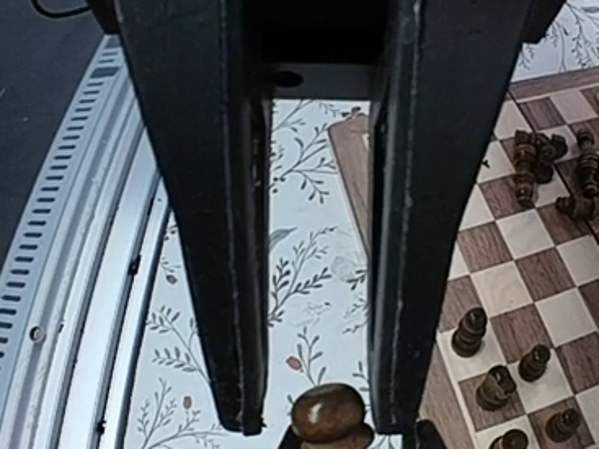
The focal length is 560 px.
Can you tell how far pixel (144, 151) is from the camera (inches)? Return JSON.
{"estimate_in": 17.4}
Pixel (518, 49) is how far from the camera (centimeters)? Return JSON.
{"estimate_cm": 7.3}
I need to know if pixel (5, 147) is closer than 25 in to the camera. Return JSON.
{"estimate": true}
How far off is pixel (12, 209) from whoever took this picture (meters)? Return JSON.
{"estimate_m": 0.425}
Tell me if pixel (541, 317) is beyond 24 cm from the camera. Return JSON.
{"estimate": true}
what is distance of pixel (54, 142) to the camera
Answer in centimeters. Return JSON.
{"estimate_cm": 45.9}
